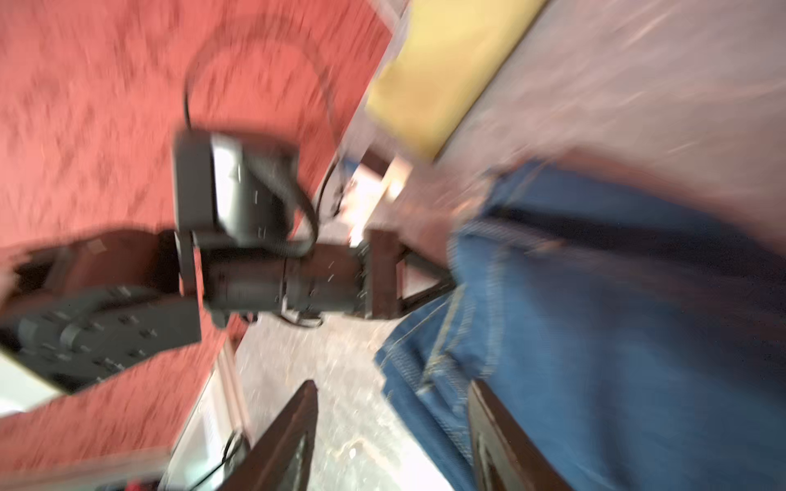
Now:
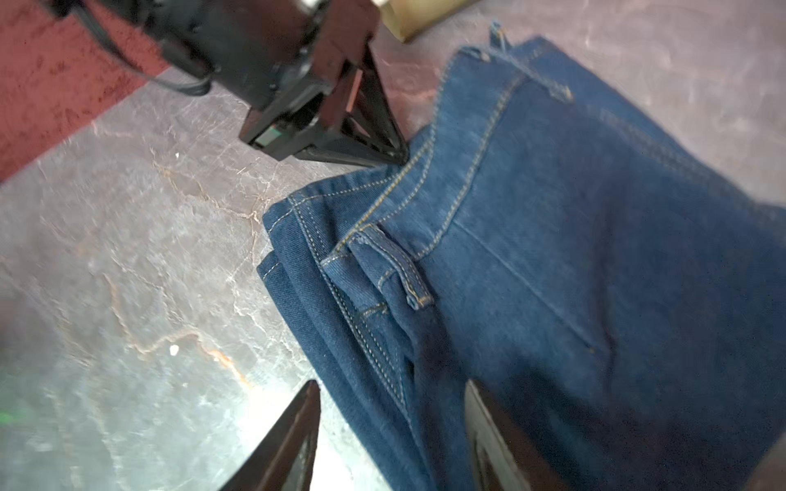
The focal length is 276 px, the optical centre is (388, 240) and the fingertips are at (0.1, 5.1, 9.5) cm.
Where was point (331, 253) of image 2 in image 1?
[422, 382]
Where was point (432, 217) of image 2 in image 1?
[481, 345]
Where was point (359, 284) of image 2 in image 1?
[445, 410]
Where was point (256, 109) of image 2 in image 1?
[350, 314]
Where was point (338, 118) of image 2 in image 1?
[395, 306]
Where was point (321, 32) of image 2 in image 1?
[367, 269]
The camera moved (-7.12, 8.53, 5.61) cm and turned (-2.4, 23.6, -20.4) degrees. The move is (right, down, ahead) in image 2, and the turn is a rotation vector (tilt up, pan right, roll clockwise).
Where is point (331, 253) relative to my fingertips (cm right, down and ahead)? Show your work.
Same point in image 1: (422, 382)
Lens distortion: small, but non-square pixels can throw off triangulation
Depth by eye ≈ 16.8 cm
Right of the camera = (x - centre x) × depth / focal length = (331 - 388) × 16.8 / 276 = -3.5 cm
Down from the camera = (y - centre y) × depth / focal length = (253 - 240) × 16.8 / 276 = 0.8 cm
Offset = (right, down, depth) - fingertips = (-3.5, 0.8, 16.8) - (0.1, 5.1, 9.5) = (-3.6, -4.3, 7.3) cm
Between the fingers? no
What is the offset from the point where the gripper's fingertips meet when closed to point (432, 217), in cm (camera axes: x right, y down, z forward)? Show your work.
Same point in image 1: (481, 345)
Lens distortion: small
Without the rotation = (481, 345) rotated by (2.4, -23.6, 20.4) degrees = (327, 335)
Parallax in y = 335 - 217 = 118 px
Pixels from centre = 335 - 240 = 95 px
Depth = (focal length × move down - pixels from centre × move ahead) / parallax = (276 × 8.53 - 95 × 5.61) / 118 = (2354.28 - 532.95) / 118 = 1821.33 / 118 = 15.4 cm
Right of the camera = (x - centre x) × depth / focal length = (432 - 388) × 15.4 / 276 = 2.5 cm
Down from the camera = (y - centre y) × depth / focal length = (217 - 240) × 15.4 / 276 = -1.3 cm
Offset = (right, down, depth) - fingertips = (2.5, -1.3, 15.4) - (0.1, 5.1, 9.5) = (2.4, -6.4, 5.9) cm
Between the fingers? no
